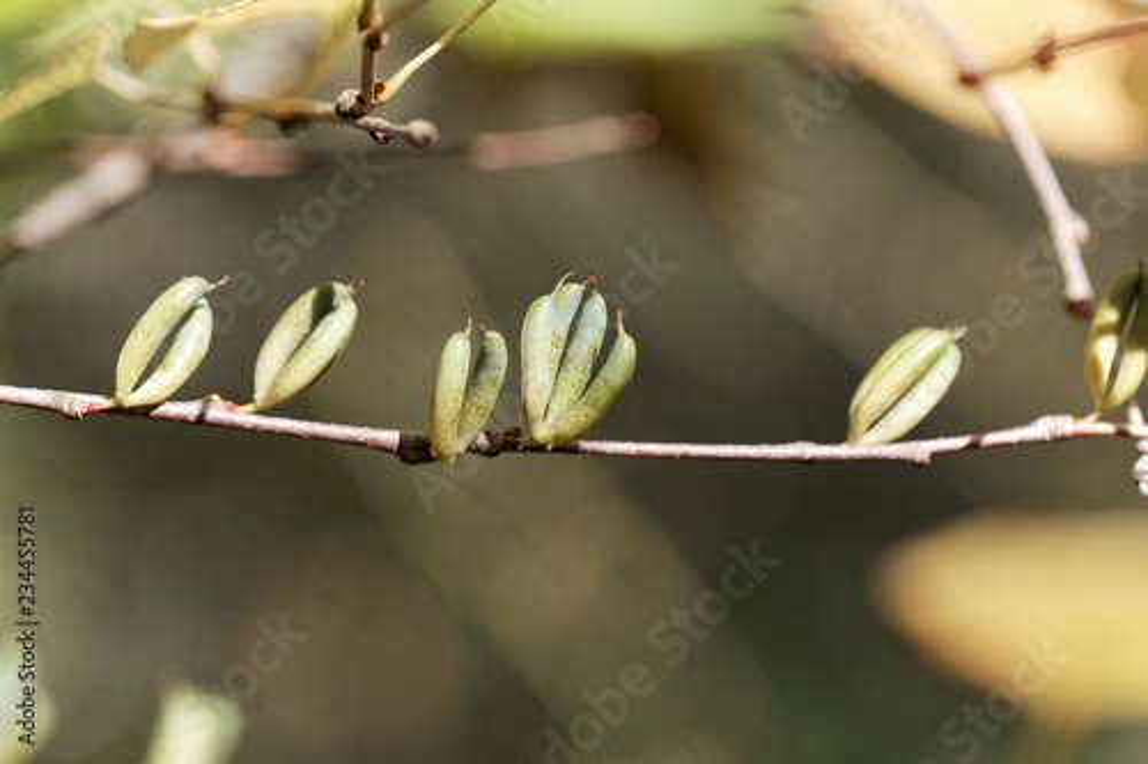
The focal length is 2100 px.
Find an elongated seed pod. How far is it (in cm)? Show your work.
Pixel: (545, 345)
Edges: (526, 425), (563, 276)
Apparent span = √((563 − 526)² + (425 − 276)²) = 154 px
Actual span ≈ 1.5 cm
Depth = focal length × actual span ÷ apparent span = 2100 × 1.5 ÷ 154 = 20.5 cm
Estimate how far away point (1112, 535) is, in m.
0.299
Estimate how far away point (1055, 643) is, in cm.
28.8
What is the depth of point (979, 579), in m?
0.295
